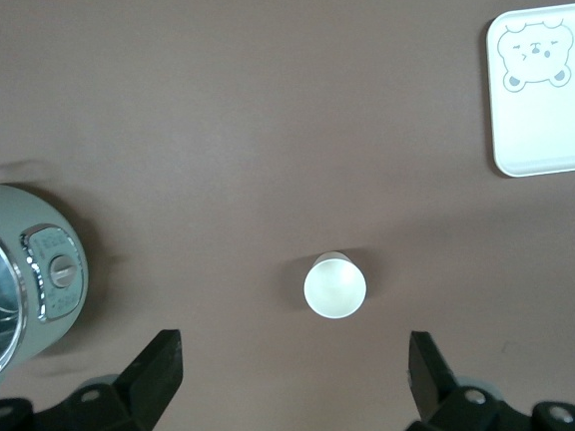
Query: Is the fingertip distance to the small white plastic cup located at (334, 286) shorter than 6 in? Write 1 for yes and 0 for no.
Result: 0
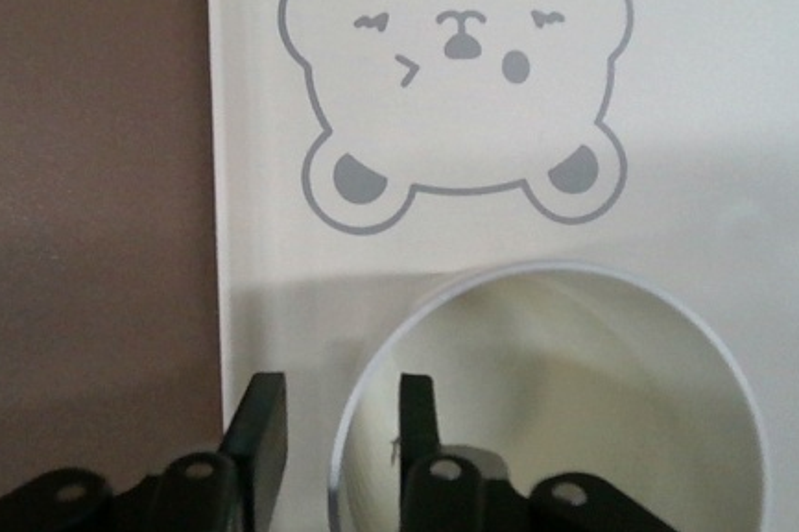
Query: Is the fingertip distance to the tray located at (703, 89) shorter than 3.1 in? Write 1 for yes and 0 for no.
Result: 0
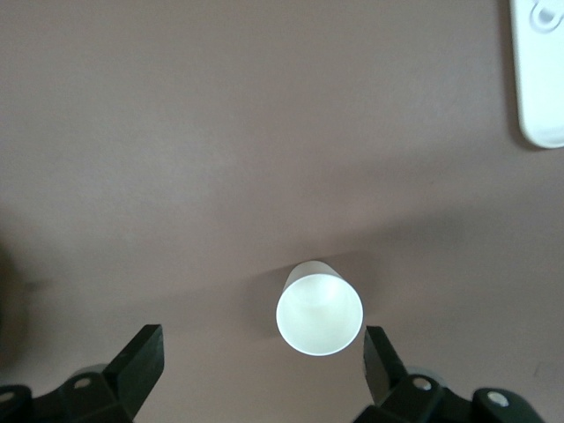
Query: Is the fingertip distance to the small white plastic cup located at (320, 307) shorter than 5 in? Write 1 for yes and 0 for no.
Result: 0
